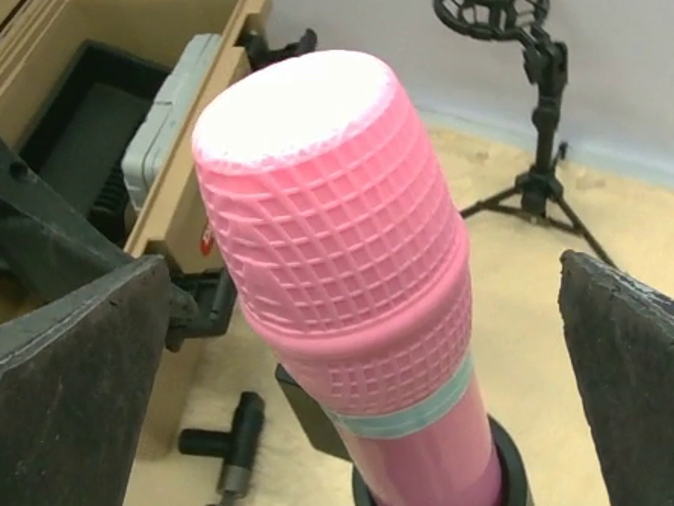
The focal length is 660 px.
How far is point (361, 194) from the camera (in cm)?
10.3
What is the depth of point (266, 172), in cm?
10.0
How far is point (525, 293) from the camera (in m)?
0.572
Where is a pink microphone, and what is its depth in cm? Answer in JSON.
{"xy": [337, 228], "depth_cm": 10.3}
